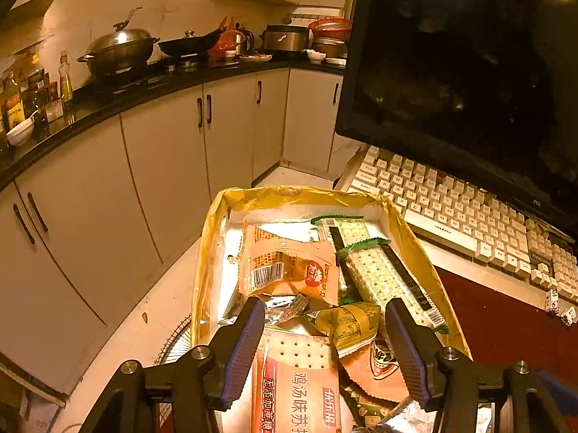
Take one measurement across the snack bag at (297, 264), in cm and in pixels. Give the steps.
Actual span: about 7.7 cm
Endpoints: (240, 259), (338, 269)
Span in pixels = sqrt((338 - 240)^2 + (269 - 259)^2) = 99 px
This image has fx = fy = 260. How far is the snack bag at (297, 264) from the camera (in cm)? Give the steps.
Distance from the camera = focal length * actual span / span in pixels = 260 * 7.7 / 99 = 20.2 cm
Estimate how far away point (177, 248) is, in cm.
105.0
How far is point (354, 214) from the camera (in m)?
0.29
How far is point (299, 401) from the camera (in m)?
0.13
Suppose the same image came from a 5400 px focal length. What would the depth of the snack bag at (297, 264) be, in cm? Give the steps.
Distance from the camera = focal length * actual span / span in pixels = 5400 * 7.7 / 99 = 420.0 cm
